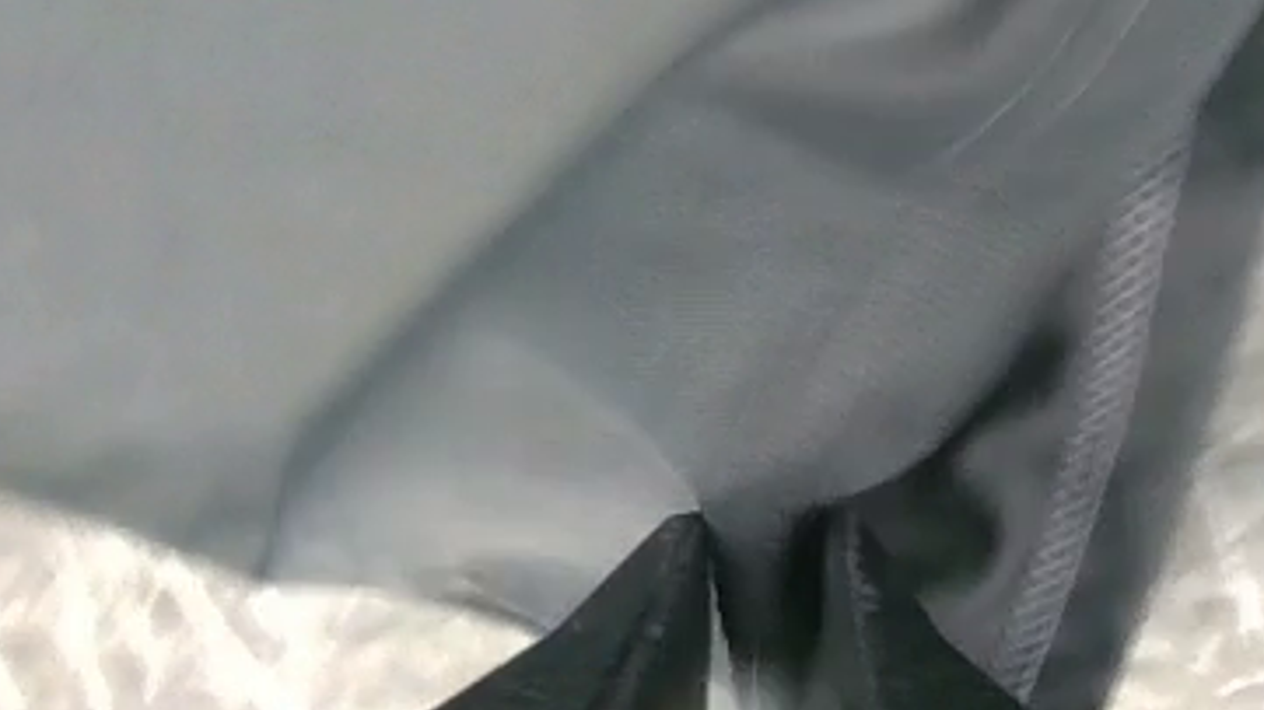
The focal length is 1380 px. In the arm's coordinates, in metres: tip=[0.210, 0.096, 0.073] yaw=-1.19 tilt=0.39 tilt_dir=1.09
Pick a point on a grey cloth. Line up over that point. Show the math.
Grey cloth: at (358, 64)
Going straight down, the gripper lands at: (886, 292)
Error right in the image ≈ -0.083 m
Error up in the image ≈ 0.024 m
Image right, in the arm's axes = (cos(yaw), sin(yaw)) = (cos(-1.19), sin(-1.19)) = (0.372, -0.928)
Image up, in the arm's axes = (-sin(yaw), cos(yaw)) = (0.928, 0.372)
Move = error right × image right + error up × image up = -0.083 × (0.372, -0.928) + 0.024 × (0.928, 0.372) = (-0.009, 0.086) m
New position = tip + move = (0.210, 0.096) + (-0.009, 0.086) = (0.201, 0.182) m
Length of the move = √((-0.009)² + 0.086²) = 0.086 m
Already lined up (within 0.02 m)? 0.086 ≥ 0.02, so no
